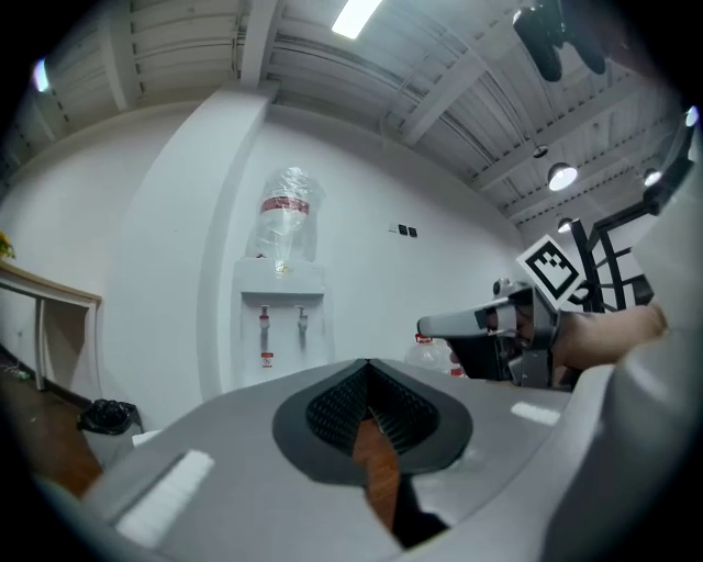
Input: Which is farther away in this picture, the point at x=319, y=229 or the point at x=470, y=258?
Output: The farther one is the point at x=470, y=258.
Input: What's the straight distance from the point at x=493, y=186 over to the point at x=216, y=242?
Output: approx 4792 mm
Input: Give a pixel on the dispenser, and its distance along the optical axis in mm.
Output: x=283, y=319, 483 mm
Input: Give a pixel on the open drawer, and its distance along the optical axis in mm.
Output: This photo doesn't show any open drawer.
